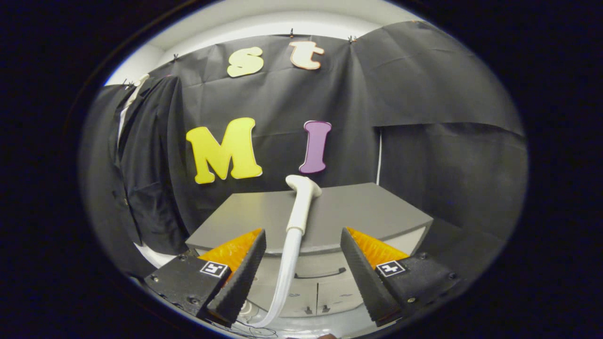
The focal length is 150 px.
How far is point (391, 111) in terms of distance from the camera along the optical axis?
0.553 meters

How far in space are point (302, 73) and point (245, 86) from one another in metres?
0.295

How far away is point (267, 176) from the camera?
2.370ft

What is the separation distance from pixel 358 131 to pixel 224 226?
0.763 metres

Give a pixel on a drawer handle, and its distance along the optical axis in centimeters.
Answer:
(320,273), 23.8 centimeters

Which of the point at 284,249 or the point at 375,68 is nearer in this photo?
the point at 284,249

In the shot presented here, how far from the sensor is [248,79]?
577 mm

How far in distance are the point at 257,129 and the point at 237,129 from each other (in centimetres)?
9.9

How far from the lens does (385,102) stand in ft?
1.869

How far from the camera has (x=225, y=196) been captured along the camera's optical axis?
0.672 metres

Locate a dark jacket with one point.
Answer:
[143, 165]

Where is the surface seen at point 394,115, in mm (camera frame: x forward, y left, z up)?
(545, -392, 290)

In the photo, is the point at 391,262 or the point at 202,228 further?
the point at 202,228

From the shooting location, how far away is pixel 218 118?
0.585m

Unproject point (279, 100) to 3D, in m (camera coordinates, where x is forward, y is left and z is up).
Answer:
(0.643, 0.125, 0.392)

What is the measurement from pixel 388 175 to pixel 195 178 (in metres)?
0.991

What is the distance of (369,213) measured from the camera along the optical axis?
31.6cm

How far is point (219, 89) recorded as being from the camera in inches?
21.59

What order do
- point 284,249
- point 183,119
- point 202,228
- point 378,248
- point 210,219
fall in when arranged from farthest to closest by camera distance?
point 183,119
point 210,219
point 202,228
point 284,249
point 378,248
